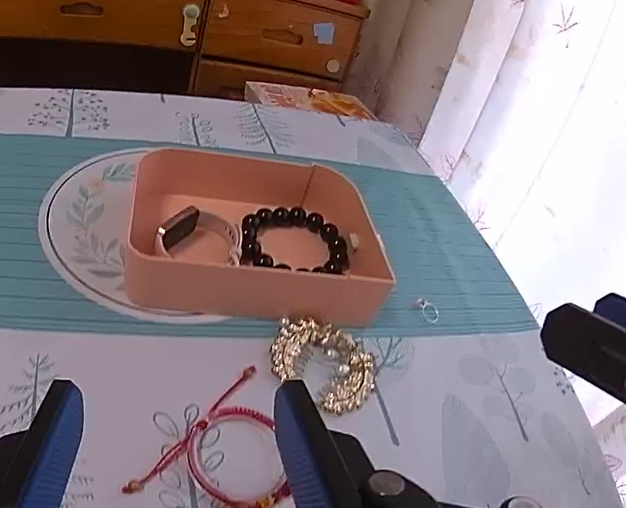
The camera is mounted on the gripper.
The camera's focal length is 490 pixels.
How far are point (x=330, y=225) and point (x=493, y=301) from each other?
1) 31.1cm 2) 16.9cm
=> 2) 16.9cm
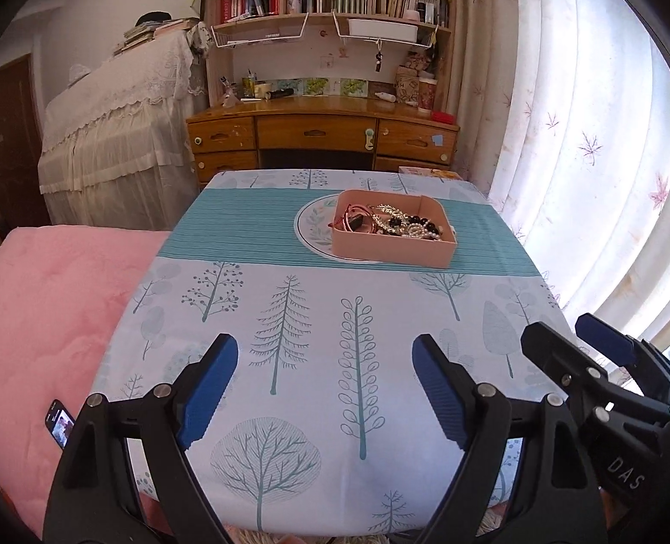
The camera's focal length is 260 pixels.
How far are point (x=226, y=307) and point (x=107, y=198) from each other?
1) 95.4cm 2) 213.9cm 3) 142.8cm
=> 3) 142.8cm
